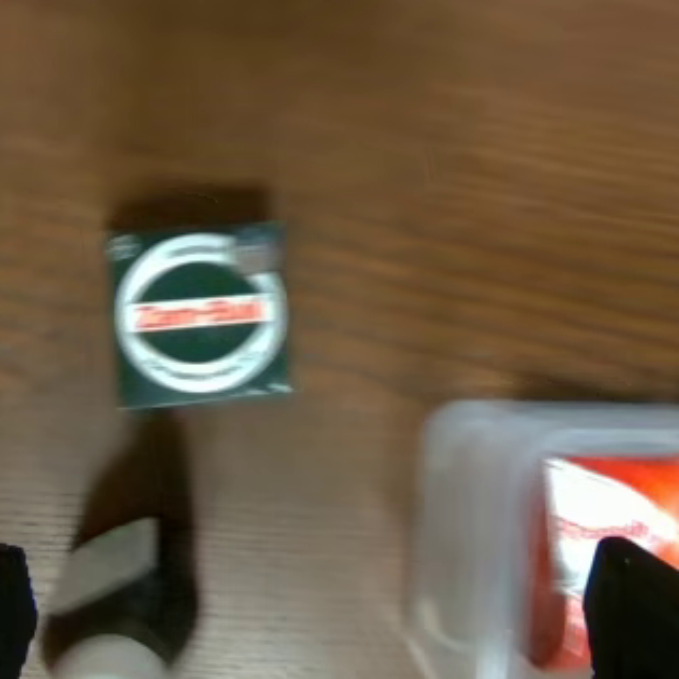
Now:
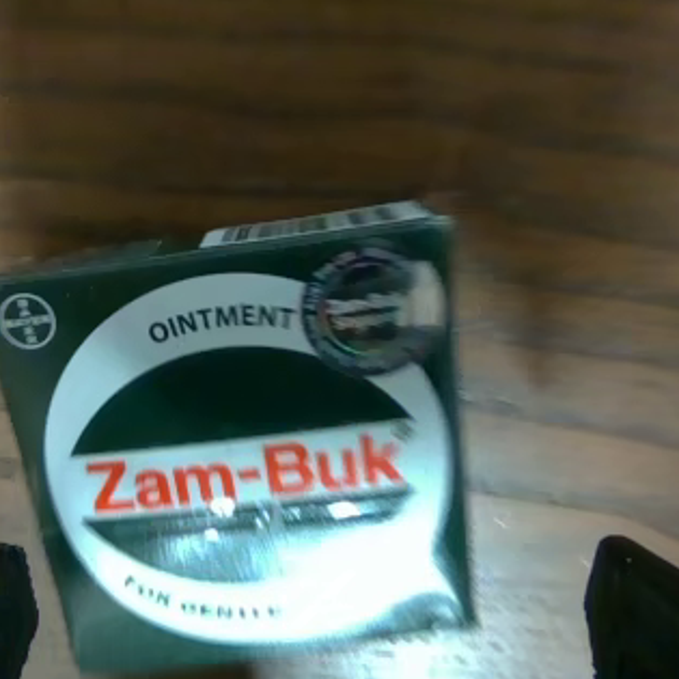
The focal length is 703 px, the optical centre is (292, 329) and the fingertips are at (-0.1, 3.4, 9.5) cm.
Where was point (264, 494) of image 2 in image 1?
[207, 321]
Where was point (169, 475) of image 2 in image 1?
[170, 312]
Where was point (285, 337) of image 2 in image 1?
[220, 258]
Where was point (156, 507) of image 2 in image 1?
[162, 326]
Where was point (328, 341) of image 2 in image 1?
[236, 260]
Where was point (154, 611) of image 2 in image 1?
[158, 375]
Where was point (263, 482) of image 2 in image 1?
[208, 316]
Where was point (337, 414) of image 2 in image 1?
[238, 289]
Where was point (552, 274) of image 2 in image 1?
[321, 262]
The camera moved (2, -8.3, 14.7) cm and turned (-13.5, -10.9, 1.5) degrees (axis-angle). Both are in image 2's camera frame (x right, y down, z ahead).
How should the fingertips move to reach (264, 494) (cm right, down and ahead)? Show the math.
In image 1: (207, 321)
Lens distortion: small
Without the rotation = (207, 321) rotated by (13.5, 10.9, -1.5) degrees = (339, 152)
Shift in y = 152 - 494 = -342 px
Pixels from centre = 152 - 329 = -177 px
Depth = (focal length × move down - pixels from centre × move ahead) / shift = (703 × (-8.3) - (-177) × 14.7) / (-342) = (-5834.9 - (-2601.9)) / (-342) = -3233 / (-342) = 9.5 cm
Right of the camera = (x - centre x) × depth / focal length = (264 - 292) × 9.5 / 703 = -0.4 cm
Down from the camera = (y - centre y) × depth / focal length = (494 - 329) × 9.5 / 703 = 2.2 cm
From the fingertips = (right, down, depth) - fingertips = (-0.4, 2.2, 9.5) - (-0.1, 3.4, 9.5) = (-0.3, -1.2, 0.0) cm
Would closing now pinch that exact spot? maybe
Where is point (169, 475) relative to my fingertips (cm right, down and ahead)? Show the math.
In image 1: (170, 312)
Lens distortion: small
Without the rotation = (170, 312) rotated by (13.5, 10.9, -1.5) degrees = (301, 145)
Shift in y = 145 - 475 = -330 px
Pixels from centre = 145 - 329 = -184 px
Depth = (focal length × move down - pixels from centre × move ahead) / shift = (703 × (-8.3) - (-184) × 14.7) / (-330) = (-5834.9 - (-2704.8)) / (-330) = -3130.1 / (-330) = 9.5 cm
Right of the camera = (x - centre x) × depth / focal length = (169 - 292) × 9.5 / 703 = -1.7 cm
Down from the camera = (y - centre y) × depth / focal length = (475 - 329) × 9.5 / 703 = 2.0 cm
From the fingertips = (right, down, depth) - fingertips = (-1.7, 2.0, 9.5) - (-0.1, 3.4, 9.5) = (-1.6, -1.4, 0.0) cm
Would closing now pinch that exact spot? maybe
